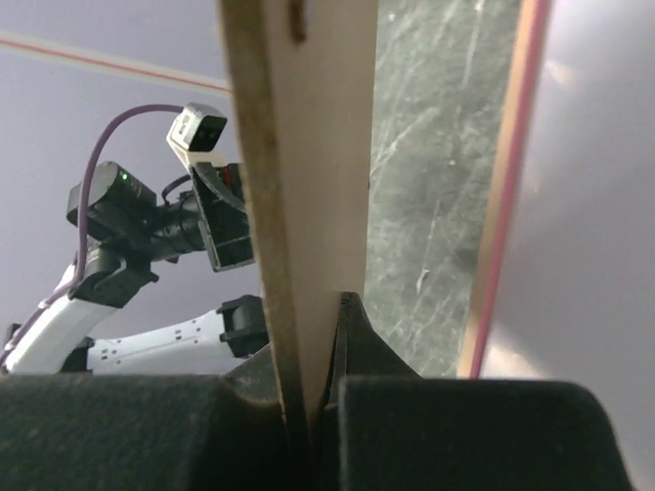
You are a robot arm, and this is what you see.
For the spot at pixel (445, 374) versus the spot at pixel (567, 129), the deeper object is the spot at pixel (445, 374).
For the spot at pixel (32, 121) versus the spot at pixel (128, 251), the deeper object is the spot at pixel (32, 121).
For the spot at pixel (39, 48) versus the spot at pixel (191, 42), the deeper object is the spot at pixel (191, 42).
